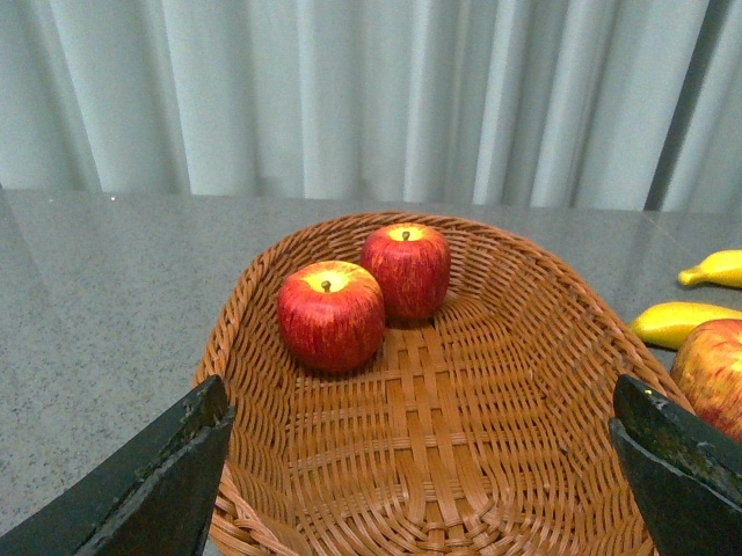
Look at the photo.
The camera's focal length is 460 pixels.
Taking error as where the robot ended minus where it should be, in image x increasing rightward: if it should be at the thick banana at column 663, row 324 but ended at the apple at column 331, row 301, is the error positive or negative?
negative
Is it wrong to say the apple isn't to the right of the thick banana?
no
